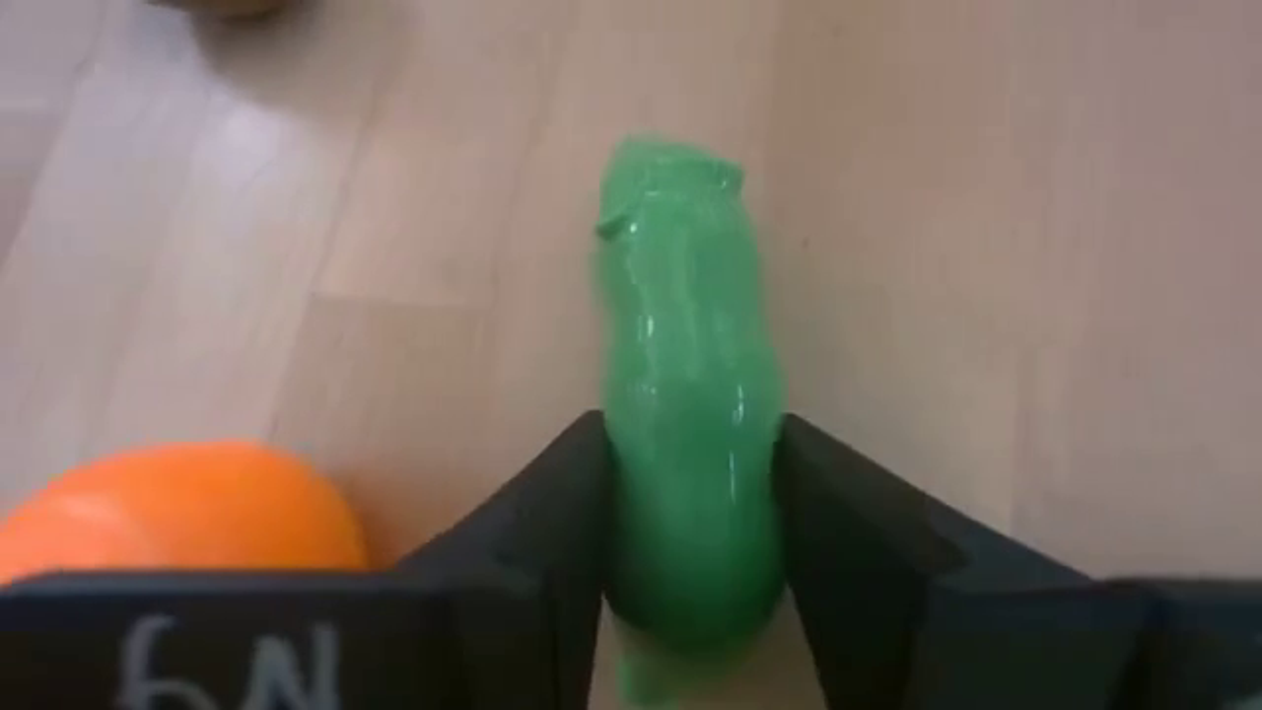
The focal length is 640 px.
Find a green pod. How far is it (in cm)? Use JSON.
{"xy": [691, 367], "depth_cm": 9.5}
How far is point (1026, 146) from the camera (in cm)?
11.4
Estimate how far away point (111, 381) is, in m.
0.15
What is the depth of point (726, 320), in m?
0.10
